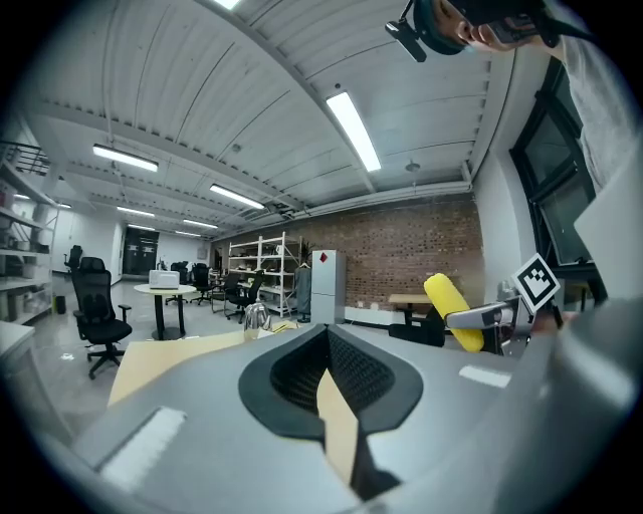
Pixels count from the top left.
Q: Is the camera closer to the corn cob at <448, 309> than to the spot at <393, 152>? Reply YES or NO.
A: YES
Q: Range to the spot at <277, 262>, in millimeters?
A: 4109
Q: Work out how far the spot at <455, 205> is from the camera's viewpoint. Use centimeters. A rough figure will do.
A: 217
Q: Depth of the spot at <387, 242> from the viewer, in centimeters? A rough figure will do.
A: 280
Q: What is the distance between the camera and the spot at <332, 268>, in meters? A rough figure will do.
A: 2.70
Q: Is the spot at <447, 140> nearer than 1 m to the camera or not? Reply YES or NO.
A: NO
